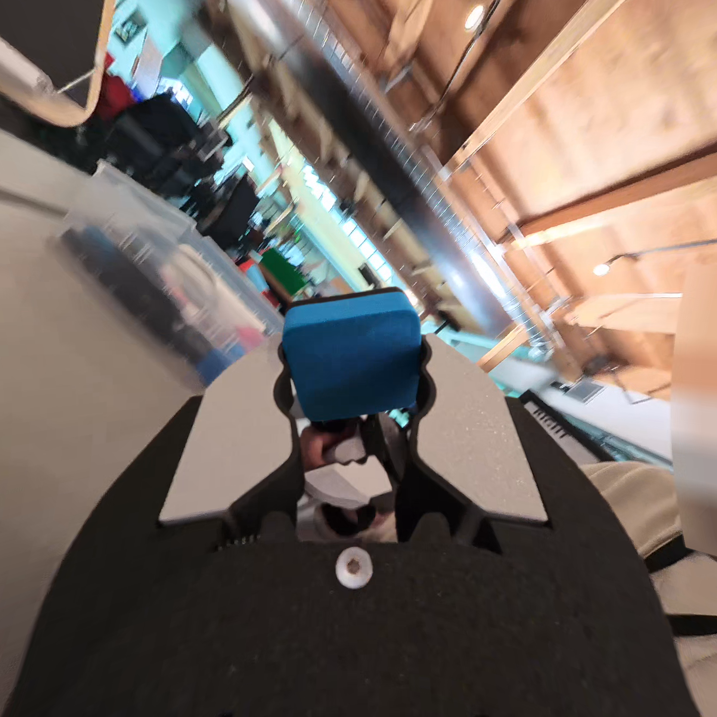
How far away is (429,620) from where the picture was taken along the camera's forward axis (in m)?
0.043

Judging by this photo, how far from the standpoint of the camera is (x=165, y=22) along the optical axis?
482.1cm

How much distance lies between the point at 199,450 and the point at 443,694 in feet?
0.210

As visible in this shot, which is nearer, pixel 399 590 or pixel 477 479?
pixel 399 590

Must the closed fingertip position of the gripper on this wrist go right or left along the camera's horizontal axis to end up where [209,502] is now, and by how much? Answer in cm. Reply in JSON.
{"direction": "left", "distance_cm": 3.0}

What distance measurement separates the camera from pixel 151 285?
13.93 inches

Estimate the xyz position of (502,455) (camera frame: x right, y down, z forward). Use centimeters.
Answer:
(3.5, 2.3, 7.2)

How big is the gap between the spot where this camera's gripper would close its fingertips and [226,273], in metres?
0.489

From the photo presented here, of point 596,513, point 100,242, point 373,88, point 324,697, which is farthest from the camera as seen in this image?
point 373,88

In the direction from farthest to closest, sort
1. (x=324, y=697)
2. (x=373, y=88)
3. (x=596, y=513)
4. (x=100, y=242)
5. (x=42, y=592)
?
(x=373, y=88) > (x=100, y=242) > (x=42, y=592) > (x=596, y=513) > (x=324, y=697)

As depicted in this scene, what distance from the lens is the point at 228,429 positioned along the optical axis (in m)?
0.079

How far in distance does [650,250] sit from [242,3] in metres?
5.271

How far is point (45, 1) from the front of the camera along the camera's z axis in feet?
0.729

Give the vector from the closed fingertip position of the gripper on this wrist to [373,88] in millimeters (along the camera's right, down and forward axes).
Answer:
(166, -3003, 3211)

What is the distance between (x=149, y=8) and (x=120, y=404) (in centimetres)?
762.3

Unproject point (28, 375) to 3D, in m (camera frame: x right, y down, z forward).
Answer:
(-0.225, 0.012, 0.205)

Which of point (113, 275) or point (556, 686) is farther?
point (113, 275)

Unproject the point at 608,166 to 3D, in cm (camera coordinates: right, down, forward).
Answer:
(218.1, -167.6, 262.8)

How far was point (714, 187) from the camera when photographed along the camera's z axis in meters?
1.836

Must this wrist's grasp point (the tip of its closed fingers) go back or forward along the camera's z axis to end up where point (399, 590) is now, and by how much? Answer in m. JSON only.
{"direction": "back", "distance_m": 0.097}

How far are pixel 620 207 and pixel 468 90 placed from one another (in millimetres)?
2039

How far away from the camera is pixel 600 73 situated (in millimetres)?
2203

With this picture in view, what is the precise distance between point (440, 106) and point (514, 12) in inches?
47.34

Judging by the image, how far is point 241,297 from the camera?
1.807ft

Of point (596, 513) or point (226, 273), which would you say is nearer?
point (596, 513)

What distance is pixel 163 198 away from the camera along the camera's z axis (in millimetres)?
4461
